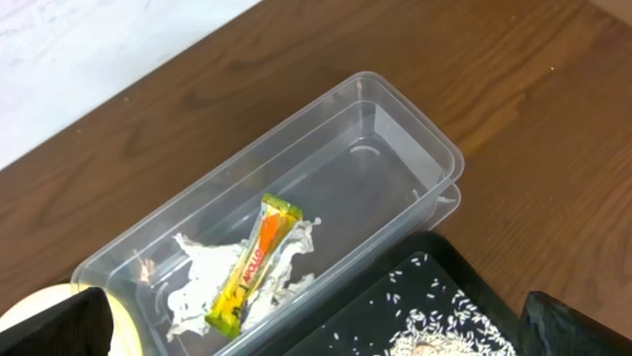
Estimate the distance from the camera to point column 395, row 26.
=> 21.0 inches
what is distance of point column 8, row 218 to the camera
=> 19.3 inches
distance camera point column 337, row 243
=> 16.4 inches
Please give distance of point column 50, row 45 from point column 337, row 243.
=> 15.0 inches
